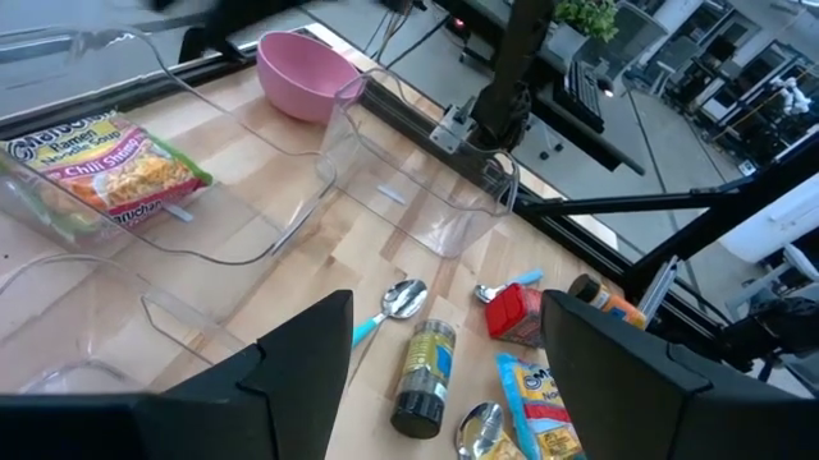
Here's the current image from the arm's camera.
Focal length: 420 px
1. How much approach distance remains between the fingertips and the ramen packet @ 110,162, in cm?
That'd be 25.1 cm.
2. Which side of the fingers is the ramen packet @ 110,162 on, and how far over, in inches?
About 10.5 in to the left.
